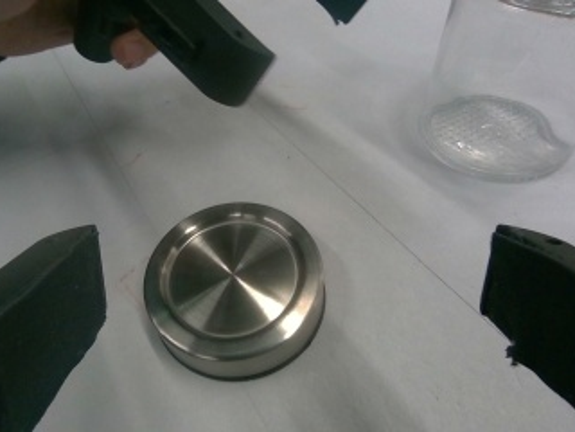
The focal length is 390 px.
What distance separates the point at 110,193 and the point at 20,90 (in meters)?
0.15

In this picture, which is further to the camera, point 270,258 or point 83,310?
point 270,258

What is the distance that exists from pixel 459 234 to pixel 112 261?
6.37 inches

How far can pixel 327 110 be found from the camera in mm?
245

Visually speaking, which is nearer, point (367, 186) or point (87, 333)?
point (87, 333)

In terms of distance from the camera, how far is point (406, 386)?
0.469 feet

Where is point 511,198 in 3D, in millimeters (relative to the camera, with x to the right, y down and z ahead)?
(107, -8, 196)

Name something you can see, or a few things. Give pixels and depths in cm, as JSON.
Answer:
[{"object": "lid", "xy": [236, 281], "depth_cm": 15.2}, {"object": "jar", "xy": [525, 92], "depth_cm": 18.3}]

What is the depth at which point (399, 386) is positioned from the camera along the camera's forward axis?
143 millimetres

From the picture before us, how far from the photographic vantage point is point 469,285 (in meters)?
0.17

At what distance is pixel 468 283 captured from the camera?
0.17m

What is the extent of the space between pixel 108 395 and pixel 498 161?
21.2 cm

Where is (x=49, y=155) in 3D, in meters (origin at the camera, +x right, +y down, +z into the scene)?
(-0.147, -0.037, 0.229)

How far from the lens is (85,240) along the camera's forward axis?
7.7cm

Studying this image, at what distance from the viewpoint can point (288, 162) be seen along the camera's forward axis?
21.8 centimetres

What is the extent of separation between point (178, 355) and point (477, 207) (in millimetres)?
150

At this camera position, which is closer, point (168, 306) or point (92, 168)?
point (168, 306)

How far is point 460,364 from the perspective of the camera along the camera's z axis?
147mm
